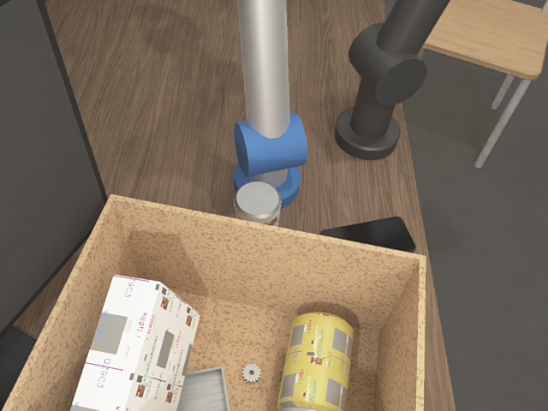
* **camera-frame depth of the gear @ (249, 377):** 0.728 metres
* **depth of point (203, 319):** 0.785 metres
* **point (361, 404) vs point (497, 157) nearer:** point (361, 404)
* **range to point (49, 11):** 1.244 metres
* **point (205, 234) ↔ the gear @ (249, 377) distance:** 0.224 metres
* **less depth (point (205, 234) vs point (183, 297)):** point (205, 234)
